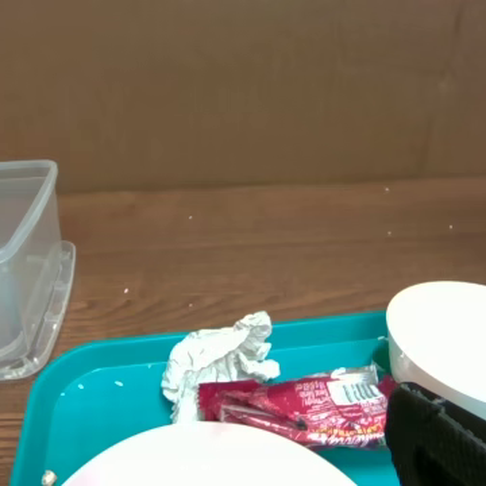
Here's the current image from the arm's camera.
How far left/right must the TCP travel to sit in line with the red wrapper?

3.6 inches right.

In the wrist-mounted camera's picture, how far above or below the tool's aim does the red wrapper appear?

5.6 inches down.

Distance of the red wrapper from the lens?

About 10.8 inches.

